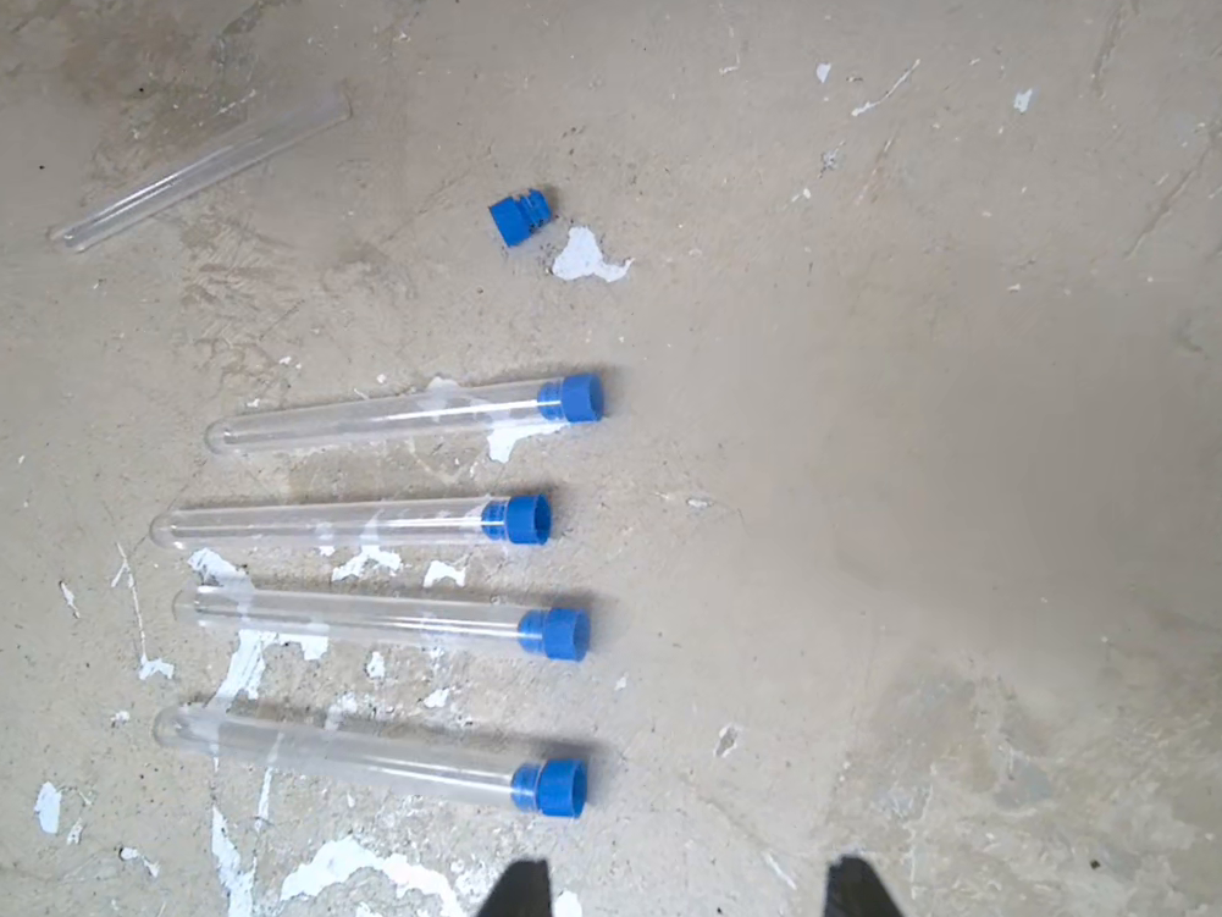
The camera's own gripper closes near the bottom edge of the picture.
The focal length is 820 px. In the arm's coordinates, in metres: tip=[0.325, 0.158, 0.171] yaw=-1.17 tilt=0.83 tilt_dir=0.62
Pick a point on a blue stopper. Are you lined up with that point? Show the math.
Blue stopper: at (551, 629)
Spot straight below the gripper: (810, 817)
Gap right in the picture ≈ -0.078 m
Gap up in the picture ≈ 0.051 m
Picture right, in the arm's axes = (cos(yaw), sin(yaw)) = (cos(-1.17), sin(-1.17)) = (0.390, -0.921)
Picture up, in the arm's axes = (-sin(yaw), cos(yaw)) = (0.921, 0.390)
Move = gap right · picture right + gap up · picture up = -0.078 · (0.390, -0.921) + 0.051 · (0.921, 0.390) = (0.017, 0.092) m
New position = tip + move = (0.325, 0.158) + (0.017, 0.092) = (0.342, 0.250) m
Length of the move = √(0.017² + 0.092²) = 0.094 m
Lined up (within 0.02 m)? 0.094 ≥ 0.02, so no
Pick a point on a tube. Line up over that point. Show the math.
Tube: at (412, 766)
Spot straight below the gripper: (810, 817)
Gap right in the picture ≈ -0.132 m
Gap up in the picture ≈ 0.011 m
Picture right, in the arm's axes = (cos(yaw), sin(yaw)) = (cos(-1.17), sin(-1.17)) = (0.390, -0.921)
Picture up, in the arm's axes = (-sin(yaw), cos(yaw)) = (0.921, 0.390)
Move = gap right · picture right + gap up · picture up = -0.132 · (0.390, -0.921) + 0.011 · (0.921, 0.390) = (-0.041, 0.126) m
New position = tip + move = (0.325, 0.158) + (-0.041, 0.126) = (0.284, 0.284) m
Length of the move = √((-0.041)² + 0.126²) = 0.133 m
Lined up already (within 0.02 m)? 0.133 ≥ 0.02, so no
